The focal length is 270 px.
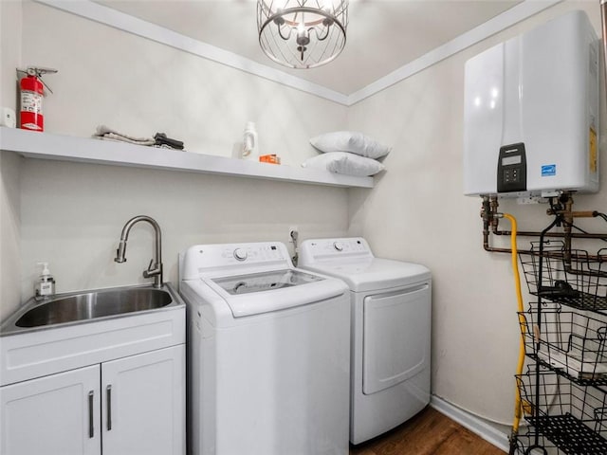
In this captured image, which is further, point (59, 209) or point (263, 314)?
point (59, 209)

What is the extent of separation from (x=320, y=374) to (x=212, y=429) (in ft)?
1.68

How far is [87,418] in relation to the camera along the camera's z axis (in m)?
1.11

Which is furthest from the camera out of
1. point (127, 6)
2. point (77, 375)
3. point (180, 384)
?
point (127, 6)

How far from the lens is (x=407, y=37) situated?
1.79 metres

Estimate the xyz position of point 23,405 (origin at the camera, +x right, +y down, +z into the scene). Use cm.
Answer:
(-103, 65, 101)

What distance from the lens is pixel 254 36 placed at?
5.89ft

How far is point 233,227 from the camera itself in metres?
2.00

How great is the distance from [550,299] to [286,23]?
1.73 meters

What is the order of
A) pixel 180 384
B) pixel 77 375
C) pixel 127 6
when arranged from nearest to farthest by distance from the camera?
pixel 77 375 → pixel 180 384 → pixel 127 6

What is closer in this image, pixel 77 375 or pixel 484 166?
pixel 77 375

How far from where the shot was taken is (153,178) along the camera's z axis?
1.70 meters

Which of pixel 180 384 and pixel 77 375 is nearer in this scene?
pixel 77 375

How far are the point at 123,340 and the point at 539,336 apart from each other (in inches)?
72.1

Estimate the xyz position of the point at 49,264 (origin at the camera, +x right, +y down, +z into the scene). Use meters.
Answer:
(-1.31, 0.19, 1.42)

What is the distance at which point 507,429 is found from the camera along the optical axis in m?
1.55

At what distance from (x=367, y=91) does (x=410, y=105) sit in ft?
1.62

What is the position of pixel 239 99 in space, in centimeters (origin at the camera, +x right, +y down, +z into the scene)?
(-47, -95, 203)

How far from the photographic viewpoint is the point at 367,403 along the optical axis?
154 centimetres

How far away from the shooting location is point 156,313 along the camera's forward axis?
1252 millimetres

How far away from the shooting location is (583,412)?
4.21ft

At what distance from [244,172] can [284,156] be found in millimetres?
583

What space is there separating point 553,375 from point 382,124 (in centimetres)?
196
